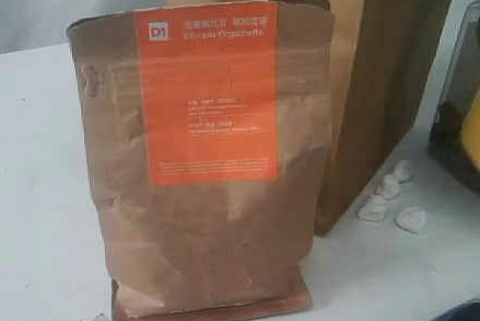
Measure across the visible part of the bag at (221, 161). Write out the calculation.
True size ≈ 12.5 cm
Opposite edges: (90, 177), (329, 149)
Size in the image = √((329 - 90)² + (177 - 149)²) = 241 px
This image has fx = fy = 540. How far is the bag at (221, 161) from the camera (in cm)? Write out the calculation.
Distance = focal length × true size / size in the image = 540 × 12.5 / 241 = 28.0 cm
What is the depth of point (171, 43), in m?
0.253
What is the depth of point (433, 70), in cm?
63.0
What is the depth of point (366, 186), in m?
0.449
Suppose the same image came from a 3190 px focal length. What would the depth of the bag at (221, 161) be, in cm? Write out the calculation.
Distance = focal length × true size / size in the image = 3190 × 12.5 / 241 = 165.5 cm
